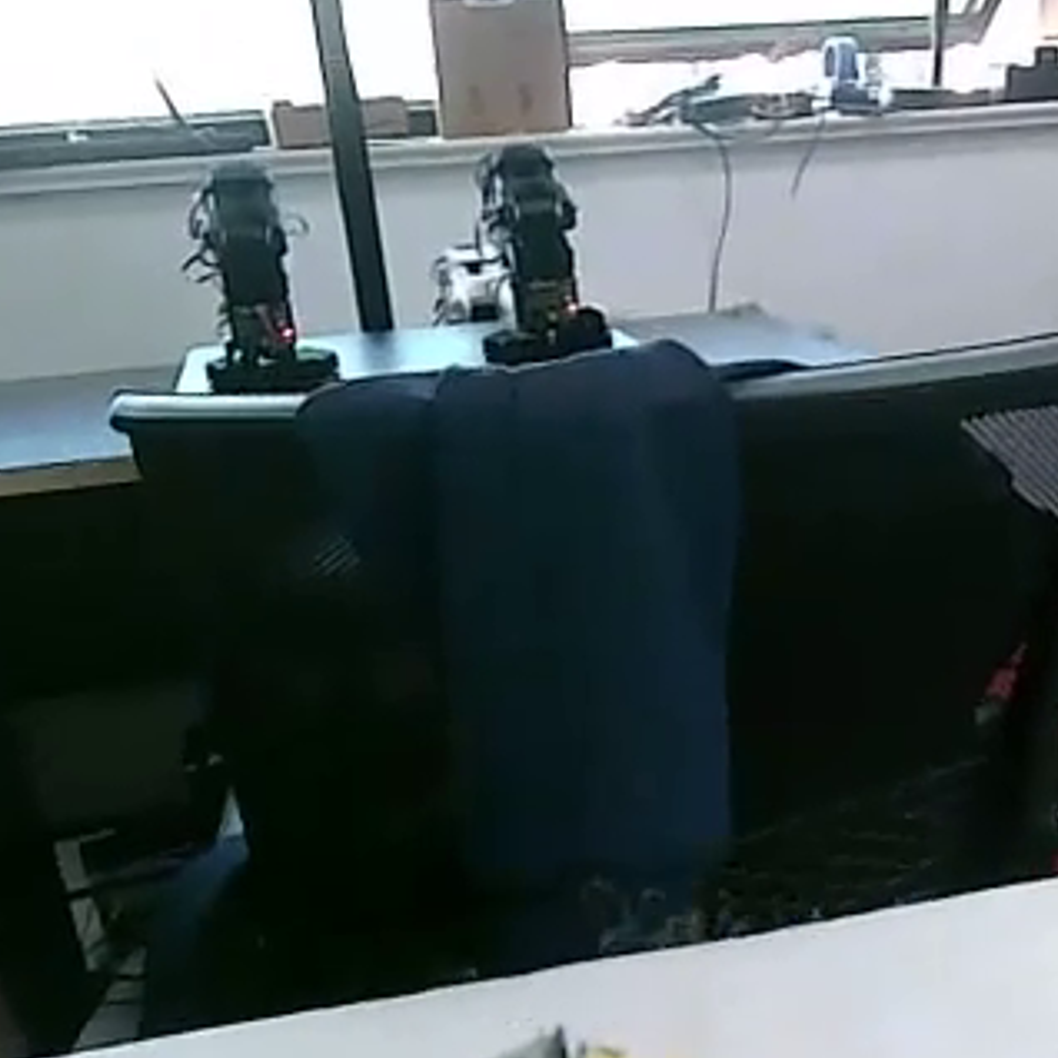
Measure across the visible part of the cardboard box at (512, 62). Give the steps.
True size: about 19.6 cm
Opposite edges: (437, 67), (567, 59)
Size in the image = sqrt((567 - 437)^2 + (67 - 59)^2) = 130 px
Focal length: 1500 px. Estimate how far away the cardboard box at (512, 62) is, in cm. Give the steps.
Distance = focal length * true size / size in the image = 1500 * 19.6 / 130 = 226.2 cm
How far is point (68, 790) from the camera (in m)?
1.964
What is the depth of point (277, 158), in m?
2.077
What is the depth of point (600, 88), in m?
2.356
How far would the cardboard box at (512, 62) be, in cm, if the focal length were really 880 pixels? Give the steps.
Distance = focal length * true size / size in the image = 880 * 19.6 / 130 = 132.7 cm
